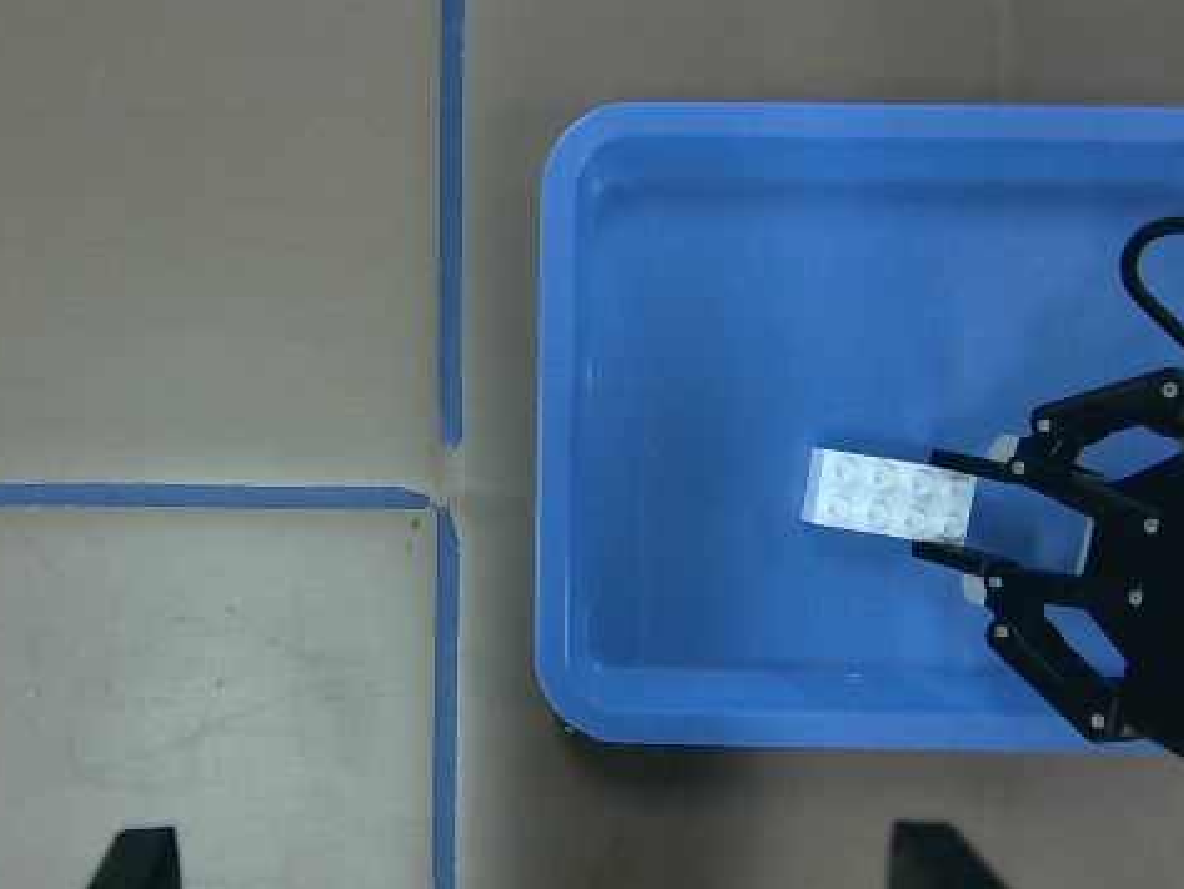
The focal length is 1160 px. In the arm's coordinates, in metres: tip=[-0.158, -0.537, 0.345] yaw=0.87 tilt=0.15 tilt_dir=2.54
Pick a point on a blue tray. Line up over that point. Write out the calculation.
Blue tray: at (775, 280)
Where the gripper would land: (500, 578)
Offset right in the picture ≈ 0.122 m
Offset up in the picture ≈ 0.128 m
Picture right, in the arm's axes = (cos(yaw), sin(yaw)) = (cos(0.87), sin(0.87)) = (0.645, 0.764)
Picture up, in the arm's axes = (-sin(yaw), cos(yaw)) = (-0.764, 0.645)
Move = offset right · picture right + offset up · picture up = 0.122 · (0.645, 0.764) + 0.128 · (-0.764, 0.645) = (-0.019, 0.176) m
Target = tip + move = (-0.158, -0.537) + (-0.019, 0.176) = (-0.177, -0.361) m
Distance to move = √((-0.019)² + 0.176²) = 0.177 m
Lined up already (within 0.02 m)? 0.177 ≥ 0.02, so no
